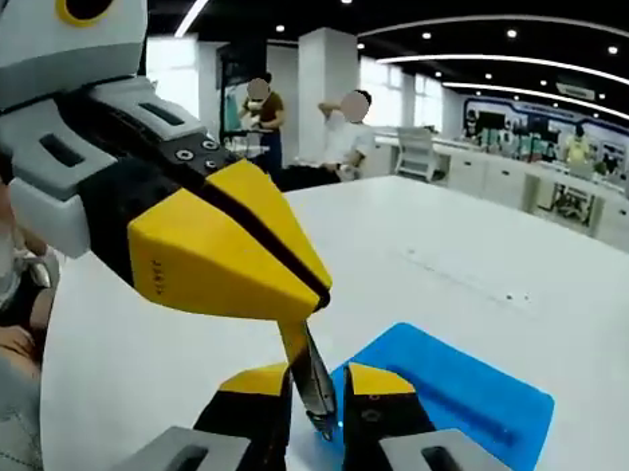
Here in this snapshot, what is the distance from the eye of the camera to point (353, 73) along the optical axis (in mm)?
3566

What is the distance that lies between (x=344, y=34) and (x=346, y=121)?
2.210 m

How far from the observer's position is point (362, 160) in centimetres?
217.8

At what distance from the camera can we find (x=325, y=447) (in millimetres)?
179

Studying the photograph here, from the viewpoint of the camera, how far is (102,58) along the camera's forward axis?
0.247 feet

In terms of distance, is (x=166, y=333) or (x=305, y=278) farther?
(x=166, y=333)

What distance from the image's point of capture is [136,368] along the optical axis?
0.233 meters

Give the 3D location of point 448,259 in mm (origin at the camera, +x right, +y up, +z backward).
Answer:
(241, -45, -469)

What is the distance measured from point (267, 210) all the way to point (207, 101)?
451.9 centimetres

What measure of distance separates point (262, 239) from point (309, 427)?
0.201m

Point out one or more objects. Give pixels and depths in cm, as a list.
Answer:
- tweezers [311, 385]: 9.3 cm

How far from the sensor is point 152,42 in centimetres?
293.6

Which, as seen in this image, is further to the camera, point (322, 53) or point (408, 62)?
point (408, 62)

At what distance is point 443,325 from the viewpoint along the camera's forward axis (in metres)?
0.312

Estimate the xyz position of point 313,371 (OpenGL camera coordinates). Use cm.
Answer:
(0.0, -4.7, -9.0)

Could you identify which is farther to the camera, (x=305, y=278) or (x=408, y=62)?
(x=408, y=62)

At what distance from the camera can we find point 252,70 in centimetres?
151.1

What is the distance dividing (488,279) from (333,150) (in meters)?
2.009
